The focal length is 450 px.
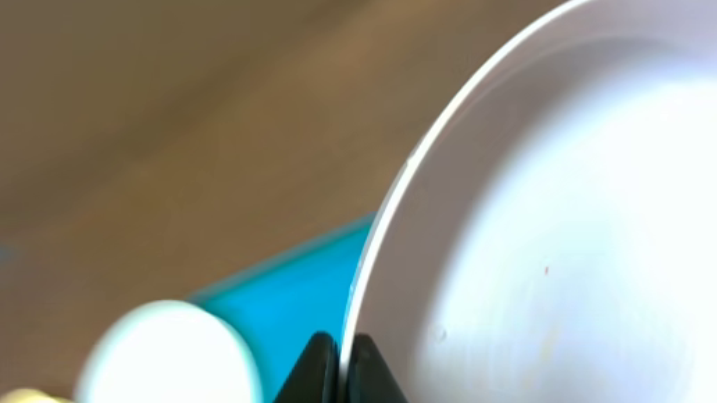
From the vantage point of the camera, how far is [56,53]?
442 millimetres

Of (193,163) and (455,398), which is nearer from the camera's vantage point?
(455,398)

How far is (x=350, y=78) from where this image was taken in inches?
18.33

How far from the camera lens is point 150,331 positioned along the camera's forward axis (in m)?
0.48

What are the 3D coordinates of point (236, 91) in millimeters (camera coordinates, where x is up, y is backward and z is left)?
(136, -548, 150)

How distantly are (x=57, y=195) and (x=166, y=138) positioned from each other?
0.687 feet

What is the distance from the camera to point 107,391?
18.94 inches

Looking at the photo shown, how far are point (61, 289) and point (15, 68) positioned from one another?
297 millimetres

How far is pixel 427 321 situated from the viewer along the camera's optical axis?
100 mm

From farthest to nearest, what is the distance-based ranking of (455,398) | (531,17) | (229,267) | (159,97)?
(159,97) > (229,267) > (531,17) > (455,398)

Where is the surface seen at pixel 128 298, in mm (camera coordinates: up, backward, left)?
(-114, -520, 271)

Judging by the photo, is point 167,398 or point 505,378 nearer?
point 505,378

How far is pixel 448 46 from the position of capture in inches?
16.59

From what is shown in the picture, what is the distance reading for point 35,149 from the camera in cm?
55.0

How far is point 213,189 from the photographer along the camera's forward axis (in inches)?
20.13

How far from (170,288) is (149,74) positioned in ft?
0.80

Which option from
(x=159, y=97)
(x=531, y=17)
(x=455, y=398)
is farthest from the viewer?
(x=159, y=97)

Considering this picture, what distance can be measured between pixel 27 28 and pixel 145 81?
120mm

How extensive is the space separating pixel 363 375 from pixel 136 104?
552 mm

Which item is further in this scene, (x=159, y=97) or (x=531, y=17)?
(x=159, y=97)

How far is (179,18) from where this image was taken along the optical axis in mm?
448

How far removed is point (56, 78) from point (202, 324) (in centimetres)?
30.8

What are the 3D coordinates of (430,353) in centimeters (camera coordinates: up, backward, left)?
(-3.4, -10.2, -1.6)
